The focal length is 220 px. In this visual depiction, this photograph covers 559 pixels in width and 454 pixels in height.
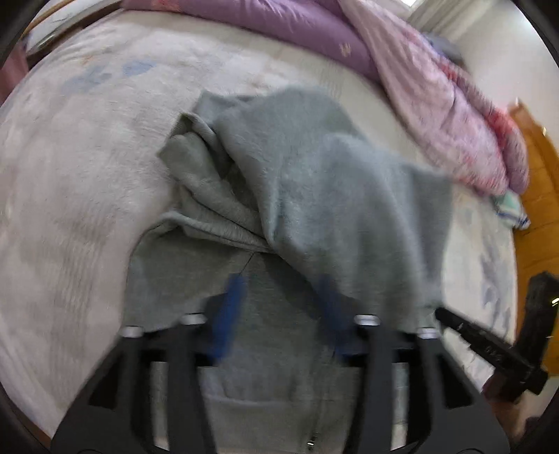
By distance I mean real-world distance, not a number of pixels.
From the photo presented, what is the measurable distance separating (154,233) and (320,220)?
0.144 metres

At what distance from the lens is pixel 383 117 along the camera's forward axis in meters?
0.365

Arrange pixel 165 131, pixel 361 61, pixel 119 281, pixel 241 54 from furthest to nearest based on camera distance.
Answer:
pixel 361 61
pixel 241 54
pixel 165 131
pixel 119 281

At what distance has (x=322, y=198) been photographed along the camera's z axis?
0.567 ft

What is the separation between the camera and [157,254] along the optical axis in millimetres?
167

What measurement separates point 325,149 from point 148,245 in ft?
0.618

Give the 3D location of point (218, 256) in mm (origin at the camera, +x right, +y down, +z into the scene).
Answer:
(-53, 26, 180)

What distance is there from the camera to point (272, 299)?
0.180 metres

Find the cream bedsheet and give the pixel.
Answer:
(87, 175)

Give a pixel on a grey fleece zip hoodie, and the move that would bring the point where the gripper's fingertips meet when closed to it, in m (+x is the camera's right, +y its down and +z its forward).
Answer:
[314, 182], offset (0.030, -0.072, 0.049)

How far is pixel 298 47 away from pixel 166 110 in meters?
0.378

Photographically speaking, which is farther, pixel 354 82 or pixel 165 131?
pixel 354 82

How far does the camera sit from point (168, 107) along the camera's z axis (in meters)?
0.215

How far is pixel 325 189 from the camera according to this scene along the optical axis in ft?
0.579

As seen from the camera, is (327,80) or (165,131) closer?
(165,131)

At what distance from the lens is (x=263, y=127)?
0.606 ft

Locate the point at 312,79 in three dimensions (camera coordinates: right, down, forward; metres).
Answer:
(0.061, -0.275, 0.332)

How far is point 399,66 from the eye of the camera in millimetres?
366

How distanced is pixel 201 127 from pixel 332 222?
0.488 feet
